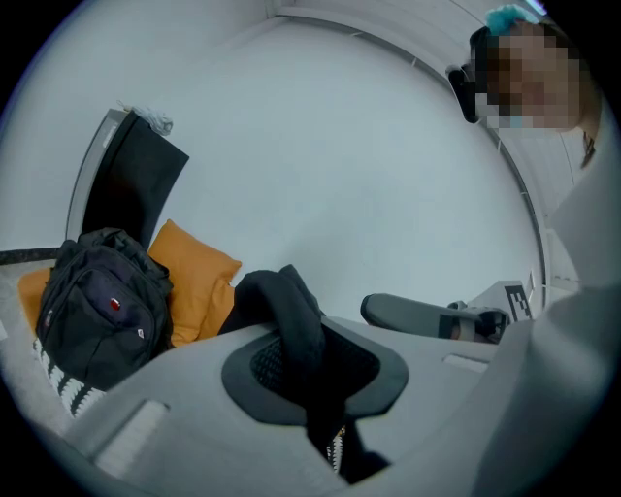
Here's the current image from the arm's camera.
What is the distance between the camera and the point at (264,251)?
A: 60.9 cm
B: 106.5 cm
C: 34.8 cm
A: 60.9 cm
Depth of the point at (209,275) from the viewer?
A: 46.7 cm
B: 69.5 cm
A: 46.7 cm
Judge whether the point at (242,243) lies more than 40 cm away from the camera.
A: Yes
B: No
A: Yes
